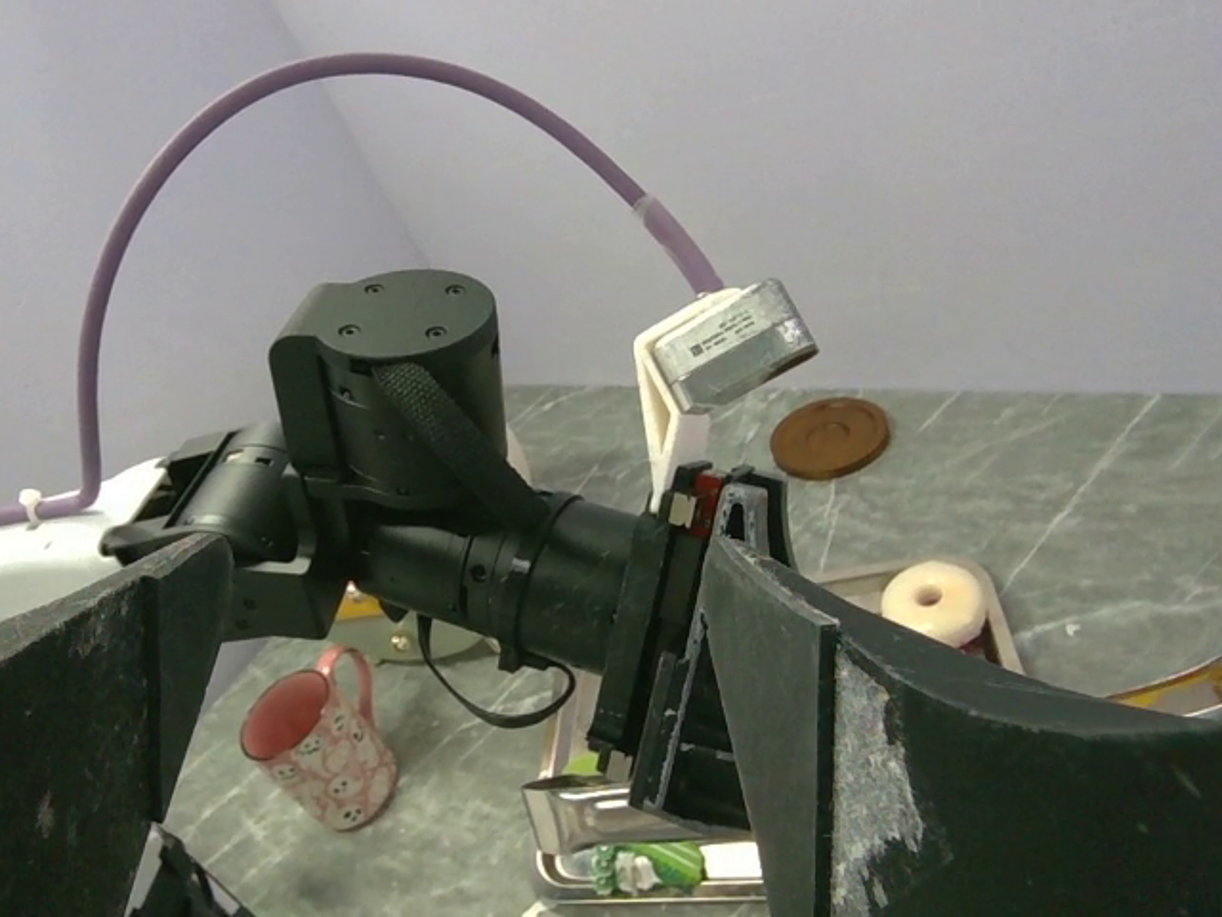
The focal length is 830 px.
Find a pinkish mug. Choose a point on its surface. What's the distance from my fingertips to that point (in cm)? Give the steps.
Where the fingertips would meet: pixel (464, 559), depth ≈ 14.9 cm
Pinkish mug: pixel (310, 736), depth ≈ 65.6 cm
Ahead = object depth − fingertip depth = 65.6 − 14.9 = 50.7 cm
Right of the fingertips ≈ -14.2 cm
Down from the fingertips ≈ 20.5 cm
Distance = √(ahead² + right² + down²) = √(50.7² + (-14.2)² + 20.5²) = 56.5 cm
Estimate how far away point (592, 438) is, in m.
1.00
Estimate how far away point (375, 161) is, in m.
1.07
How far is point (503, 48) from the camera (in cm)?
84.8
